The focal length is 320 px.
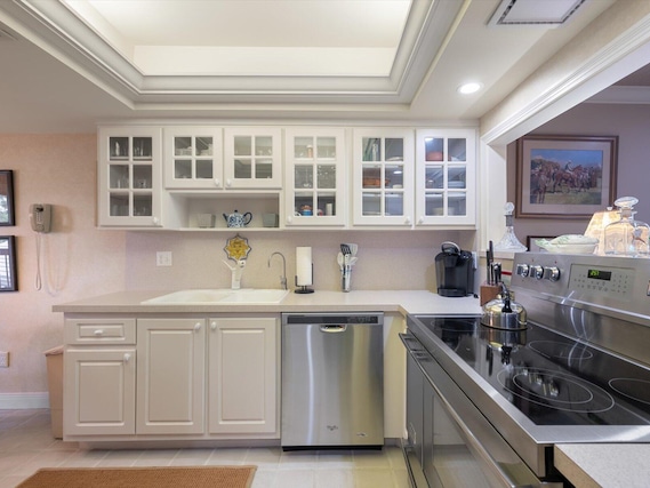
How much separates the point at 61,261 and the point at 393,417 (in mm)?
2830

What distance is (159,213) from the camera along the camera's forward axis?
2.26 m

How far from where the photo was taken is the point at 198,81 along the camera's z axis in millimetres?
1934

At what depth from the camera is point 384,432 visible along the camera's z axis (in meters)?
1.92

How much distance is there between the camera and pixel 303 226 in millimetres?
2227

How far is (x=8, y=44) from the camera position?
144 centimetres

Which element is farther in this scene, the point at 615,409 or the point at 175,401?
the point at 175,401

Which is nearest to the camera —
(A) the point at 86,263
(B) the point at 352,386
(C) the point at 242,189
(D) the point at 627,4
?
(D) the point at 627,4

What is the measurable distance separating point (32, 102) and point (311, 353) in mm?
2331

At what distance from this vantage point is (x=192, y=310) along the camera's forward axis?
1.94m

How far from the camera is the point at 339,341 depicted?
1889mm

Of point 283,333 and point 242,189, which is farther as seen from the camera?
point 242,189

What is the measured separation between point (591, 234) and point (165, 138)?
266cm

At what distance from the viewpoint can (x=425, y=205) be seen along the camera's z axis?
2.23 metres

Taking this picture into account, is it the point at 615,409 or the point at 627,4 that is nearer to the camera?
the point at 615,409

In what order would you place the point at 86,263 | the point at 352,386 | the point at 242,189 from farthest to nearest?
the point at 86,263
the point at 242,189
the point at 352,386

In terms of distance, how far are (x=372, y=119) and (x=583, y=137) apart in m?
1.62

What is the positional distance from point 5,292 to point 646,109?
524 cm

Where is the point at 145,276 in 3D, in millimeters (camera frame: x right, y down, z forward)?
(-1436, 258, 2605)

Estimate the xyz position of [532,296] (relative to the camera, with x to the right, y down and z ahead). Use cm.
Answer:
(97, 25, 143)

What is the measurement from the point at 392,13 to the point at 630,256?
1.62 m

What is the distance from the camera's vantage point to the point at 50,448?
211cm

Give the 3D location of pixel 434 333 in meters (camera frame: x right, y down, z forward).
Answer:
(0.46, 0.37, 1.30)
